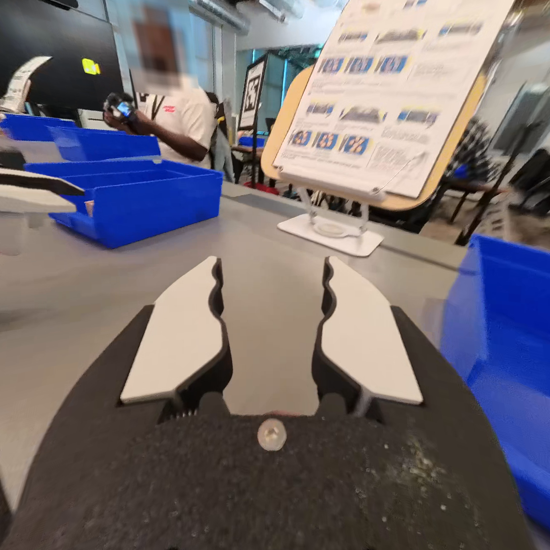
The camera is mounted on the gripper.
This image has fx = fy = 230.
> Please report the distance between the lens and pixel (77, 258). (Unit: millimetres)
350 millimetres
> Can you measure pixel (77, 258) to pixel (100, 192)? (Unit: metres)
0.107 metres
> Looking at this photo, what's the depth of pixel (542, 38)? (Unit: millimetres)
3689 millimetres
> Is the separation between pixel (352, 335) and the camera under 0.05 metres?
no
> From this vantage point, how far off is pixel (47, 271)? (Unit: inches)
12.4 inches
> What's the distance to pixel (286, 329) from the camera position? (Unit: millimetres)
271 millimetres
